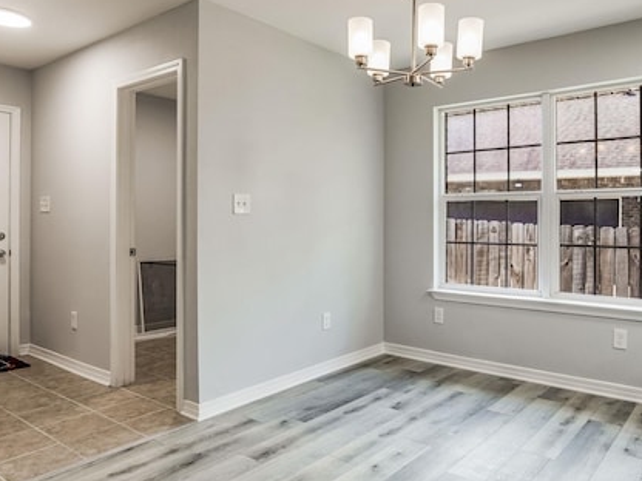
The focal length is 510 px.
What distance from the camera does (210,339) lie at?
3146mm

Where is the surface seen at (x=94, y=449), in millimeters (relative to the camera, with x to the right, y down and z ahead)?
(-1134, 1062, 2748)

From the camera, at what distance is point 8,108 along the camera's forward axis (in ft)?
15.1

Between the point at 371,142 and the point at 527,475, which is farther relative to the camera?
the point at 371,142

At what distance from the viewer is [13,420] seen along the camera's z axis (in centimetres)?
320

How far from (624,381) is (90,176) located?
13.2ft

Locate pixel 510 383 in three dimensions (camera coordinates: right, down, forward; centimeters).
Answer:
(135, 102, 351)

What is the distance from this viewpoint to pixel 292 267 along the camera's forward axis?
3.66m

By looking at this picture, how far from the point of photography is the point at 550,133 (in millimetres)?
3468

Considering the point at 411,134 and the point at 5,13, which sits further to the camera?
the point at 411,134

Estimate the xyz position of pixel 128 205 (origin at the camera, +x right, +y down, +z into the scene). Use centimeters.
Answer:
(-135, -25, 380)

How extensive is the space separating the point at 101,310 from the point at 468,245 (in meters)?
2.81

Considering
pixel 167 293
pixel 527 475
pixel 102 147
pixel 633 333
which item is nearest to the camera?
pixel 527 475

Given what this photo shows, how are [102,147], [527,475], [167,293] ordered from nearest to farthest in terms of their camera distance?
[527,475]
[102,147]
[167,293]

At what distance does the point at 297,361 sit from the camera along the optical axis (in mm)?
3703

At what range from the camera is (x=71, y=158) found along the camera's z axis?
4.19 m

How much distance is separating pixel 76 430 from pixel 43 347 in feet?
6.17

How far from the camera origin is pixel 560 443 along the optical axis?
2.54 metres

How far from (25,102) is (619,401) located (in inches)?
205

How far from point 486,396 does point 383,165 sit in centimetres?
212

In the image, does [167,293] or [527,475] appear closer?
[527,475]

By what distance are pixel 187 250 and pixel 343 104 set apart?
5.71 feet

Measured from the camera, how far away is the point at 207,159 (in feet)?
10.2
